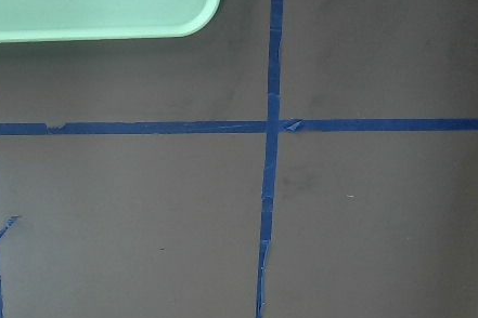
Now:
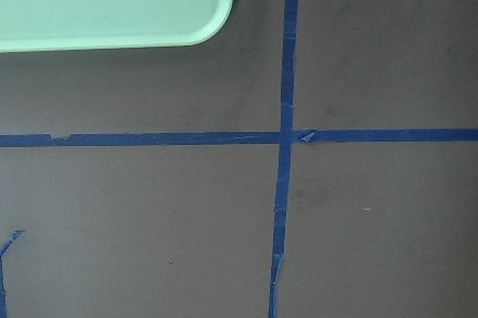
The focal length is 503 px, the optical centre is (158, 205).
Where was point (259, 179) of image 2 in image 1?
[247, 166]
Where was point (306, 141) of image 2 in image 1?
[292, 130]
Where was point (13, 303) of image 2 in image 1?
[9, 288]
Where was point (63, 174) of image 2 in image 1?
[58, 162]
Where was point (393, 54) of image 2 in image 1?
[375, 46]
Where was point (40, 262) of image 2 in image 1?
[35, 248]
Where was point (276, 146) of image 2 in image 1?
[264, 135]
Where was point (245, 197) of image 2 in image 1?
[234, 184]
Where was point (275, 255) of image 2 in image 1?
[263, 241]
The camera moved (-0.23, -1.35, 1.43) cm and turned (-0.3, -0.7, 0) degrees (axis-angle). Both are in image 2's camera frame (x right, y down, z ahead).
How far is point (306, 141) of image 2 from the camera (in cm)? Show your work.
Match in image 1: (292, 130)
Lens distortion: small
With the camera's turn undone = (292, 130) rotated by (0.3, 0.7, 0) degrees = (299, 127)
Shift in y = 127 - 141 = -14 px
Pixels from centre = 127 - 205 = -78 px
Depth = (focal length · move down - pixels from centre · move ahead) / shift = (503 · (-1.35) - (-78) · 1.43) / (-14) = (-679.05 - (-111.54)) / (-14) = -567.51 / (-14) = 40.5 cm
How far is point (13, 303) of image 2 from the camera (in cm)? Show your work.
Match in image 1: (9, 288)
Lens distortion: small
With the camera's turn undone = (9, 288) rotated by (0.3, 0.7, 0) degrees = (16, 285)
Shift in y = 285 - 303 = -18 px
Pixels from centre = 285 - 205 = 80 px
Depth = (focal length · move down - pixels from centre · move ahead) / shift = (503 · (-1.35) - 80 · 1.43) / (-18) = (-679.05 - 114.4) / (-18) = -793.45 / (-18) = 44.1 cm
